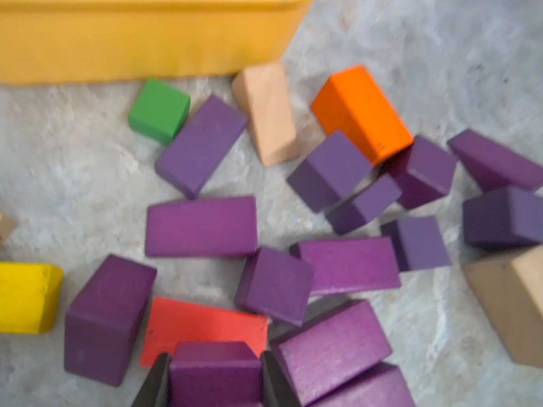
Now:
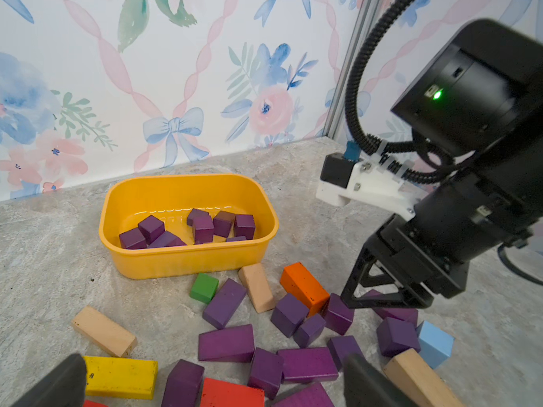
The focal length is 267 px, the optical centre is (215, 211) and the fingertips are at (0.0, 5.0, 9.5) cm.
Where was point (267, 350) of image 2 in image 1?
[277, 247]
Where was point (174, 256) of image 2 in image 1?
[77, 21]
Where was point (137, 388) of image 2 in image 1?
[7, 324]
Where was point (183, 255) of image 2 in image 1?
[100, 21]
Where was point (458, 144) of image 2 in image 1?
out of view
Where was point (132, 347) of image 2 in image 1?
[4, 232]
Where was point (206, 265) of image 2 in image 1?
[164, 61]
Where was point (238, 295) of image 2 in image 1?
[229, 131]
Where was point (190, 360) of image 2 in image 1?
[130, 255]
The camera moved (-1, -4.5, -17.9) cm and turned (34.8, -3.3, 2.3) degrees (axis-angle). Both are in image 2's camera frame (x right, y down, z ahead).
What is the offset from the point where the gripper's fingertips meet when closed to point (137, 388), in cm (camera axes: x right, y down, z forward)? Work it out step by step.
Match in image 1: (7, 324)
Lens distortion: small
Without the rotation = (7, 324) rotated by (-34.8, 3.3, -2.3) degrees = (-92, 630)
Parallax in y = 630 - 388 = 242 px
Pixels from centre = 630 - 211 = 419 px
Depth = (focal length * move down - pixels from centre * move ahead) / parallax = (267 * (-4.5) - 419 * (-17.9)) / 242 = (-1201.5 - (-7500.1)) / 242 = 6298.6 / 242 = 26.0 cm
Right of the camera ≈ -7.7 cm
Down from the camera ≈ 16.2 cm
Offset = (right, down, depth) - fingertips = (-7.7, 16.2, 26.0) - (0.0, 5.0, 9.5) = (-7.7, 11.2, 16.5) cm
Is that point where the fingertips would close? no
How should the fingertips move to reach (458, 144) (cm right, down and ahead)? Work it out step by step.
Match in image 1: out of view, so can't triangulate
Depth ≈ 18.3 cm
Right of the camera ≈ 16.7 cm
Down from the camera ≈ -4.3 cm
Offset = (right, down, depth) - fingertips = (16.7, -4.3, 18.3) - (0.0, 5.0, 9.5) = (16.7, -9.3, 8.8) cm
Is that point where the fingertips would close? no
